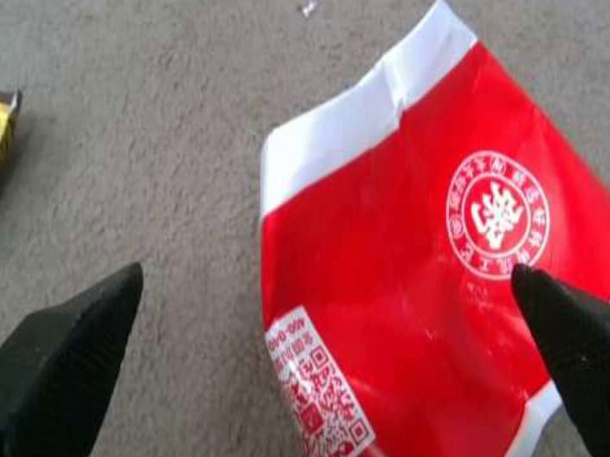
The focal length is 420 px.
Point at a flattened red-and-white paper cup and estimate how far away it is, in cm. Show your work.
Location: (429, 276)
Opposite edges: (293, 411), (575, 151)
Size in pixels = √((575 − 293)² + (411 − 151)²) = 384 px
Real size ≈ 13.3 cm
Distance from the camera = focal length × real size ÷ size in pixels = 420 × 13.3 ÷ 384 = 14.5 cm
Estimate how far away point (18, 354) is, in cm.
8.4
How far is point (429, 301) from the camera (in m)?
0.15
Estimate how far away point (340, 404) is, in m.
0.13
